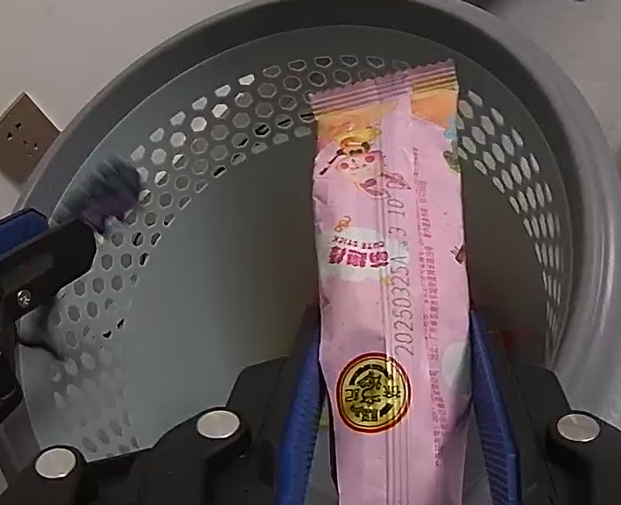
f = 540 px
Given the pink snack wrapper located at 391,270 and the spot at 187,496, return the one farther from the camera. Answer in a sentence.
Out of the pink snack wrapper located at 391,270 and the spot at 187,496, the one further from the camera is the pink snack wrapper located at 391,270.
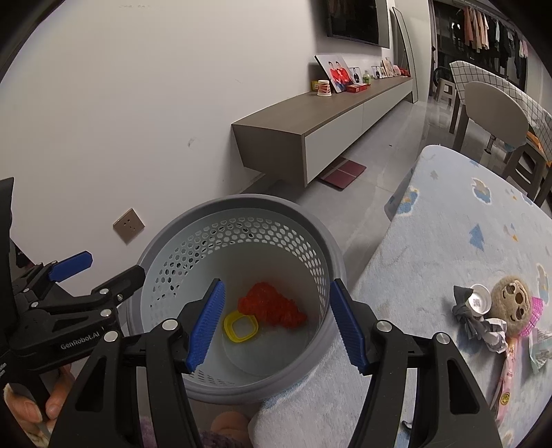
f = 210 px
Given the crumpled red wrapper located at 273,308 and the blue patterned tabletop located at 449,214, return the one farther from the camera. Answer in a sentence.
Out of the crumpled red wrapper located at 273,308 and the blue patterned tabletop located at 449,214, the one further from the camera is the crumpled red wrapper.
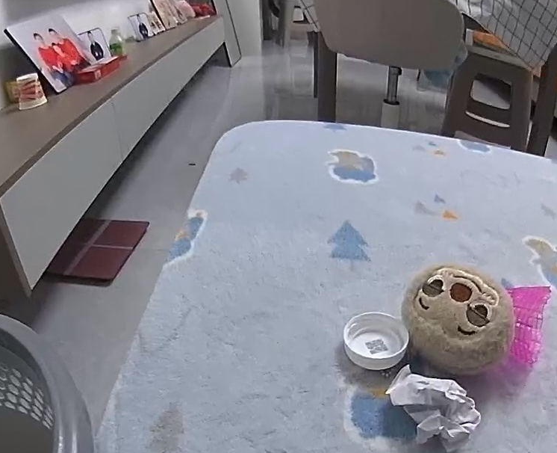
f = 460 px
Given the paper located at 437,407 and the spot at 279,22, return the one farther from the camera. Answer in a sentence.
Out of the paper located at 437,407 and the spot at 279,22, the one further from the camera is the spot at 279,22.
